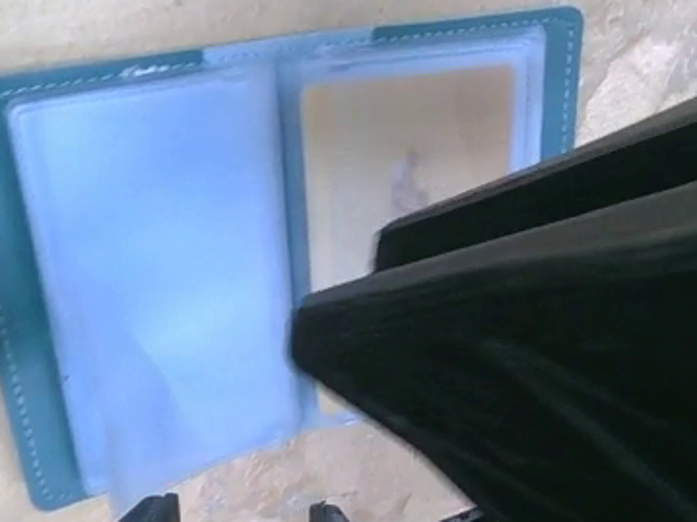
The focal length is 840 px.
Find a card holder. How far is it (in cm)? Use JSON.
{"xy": [179, 183], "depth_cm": 19.4}
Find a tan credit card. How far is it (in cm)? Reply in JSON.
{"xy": [408, 134], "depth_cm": 21.2}
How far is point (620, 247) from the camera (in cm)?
9.1
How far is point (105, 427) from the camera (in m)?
0.213
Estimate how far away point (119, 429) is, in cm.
21.4
